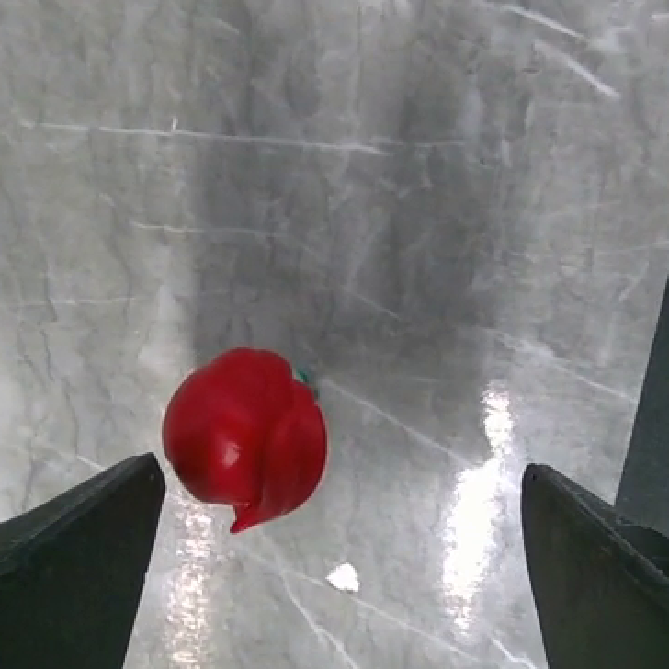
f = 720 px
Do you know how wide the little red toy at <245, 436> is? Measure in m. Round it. About 0.03 meters.
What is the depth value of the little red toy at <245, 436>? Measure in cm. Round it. About 14 centimeters.
